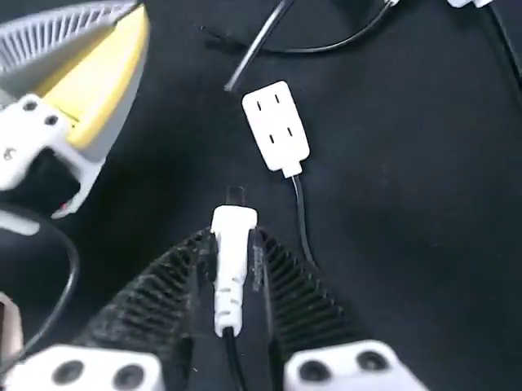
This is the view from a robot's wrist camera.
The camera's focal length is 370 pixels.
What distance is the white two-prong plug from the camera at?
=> 12.8 cm
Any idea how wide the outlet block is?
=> 2.9 cm
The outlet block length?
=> 5.6 cm
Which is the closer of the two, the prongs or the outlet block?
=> The prongs
